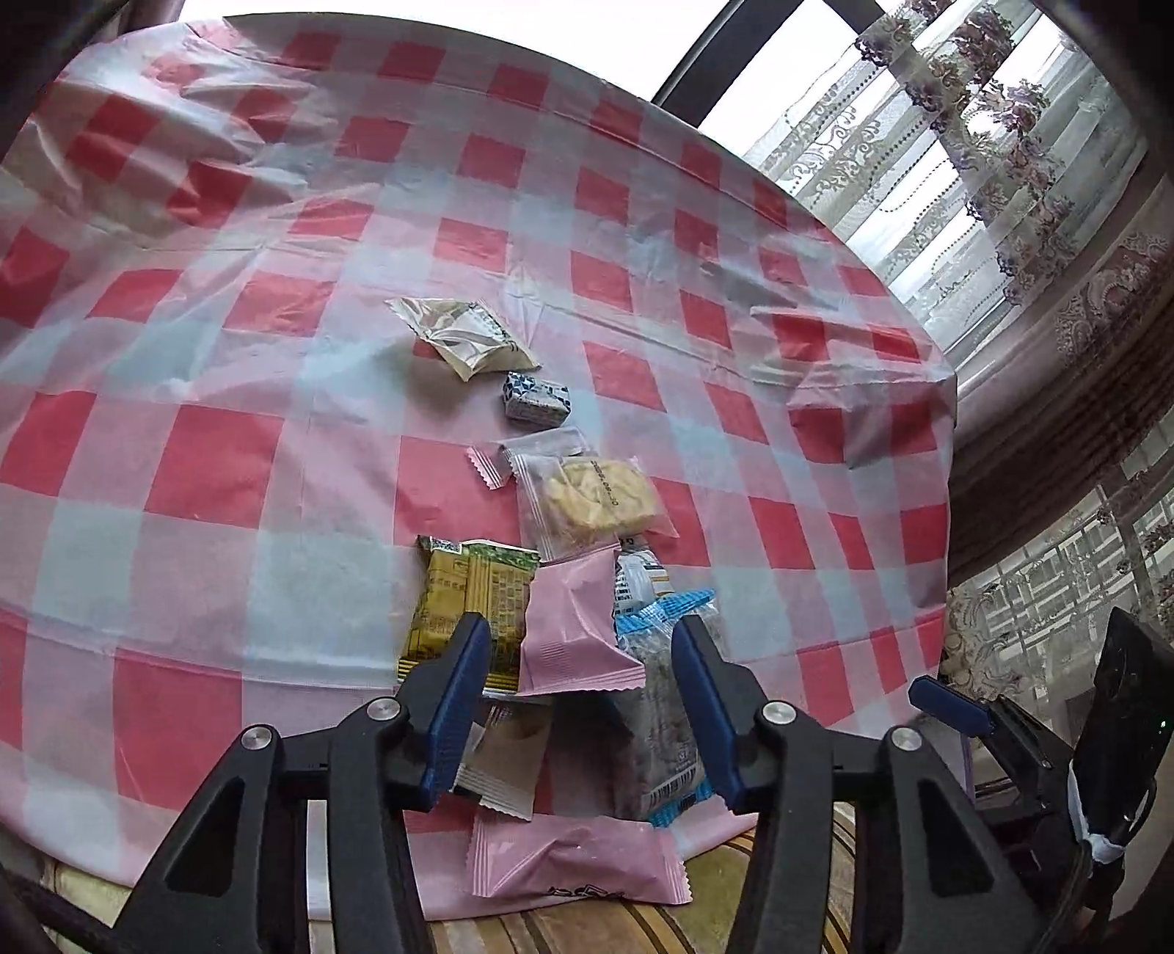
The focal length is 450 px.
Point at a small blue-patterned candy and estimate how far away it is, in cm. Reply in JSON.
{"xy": [536, 397], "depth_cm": 22.6}
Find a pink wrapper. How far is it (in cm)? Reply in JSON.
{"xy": [577, 632], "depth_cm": 12.9}
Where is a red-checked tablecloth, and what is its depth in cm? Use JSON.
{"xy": [221, 456], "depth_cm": 14.5}
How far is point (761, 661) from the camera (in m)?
0.229
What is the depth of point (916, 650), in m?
0.330
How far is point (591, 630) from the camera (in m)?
0.131
